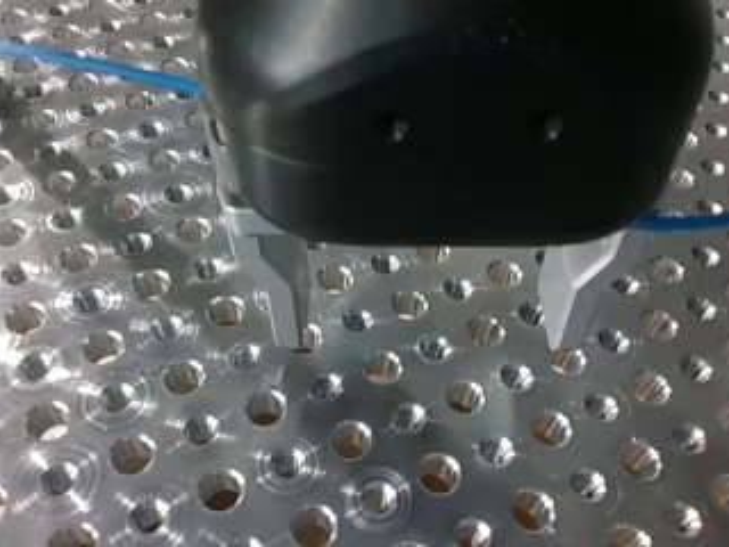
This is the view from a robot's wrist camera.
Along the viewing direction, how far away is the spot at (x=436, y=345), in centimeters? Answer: Roughly 16.7 cm
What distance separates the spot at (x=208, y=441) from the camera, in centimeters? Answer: Roughly 14.6 cm
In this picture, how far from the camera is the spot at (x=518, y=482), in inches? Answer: Roughly 5.7 in
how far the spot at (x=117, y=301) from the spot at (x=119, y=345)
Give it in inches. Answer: Roughly 0.5 in
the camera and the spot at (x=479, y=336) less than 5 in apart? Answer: No
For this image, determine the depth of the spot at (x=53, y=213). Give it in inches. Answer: Roughly 7.2 in
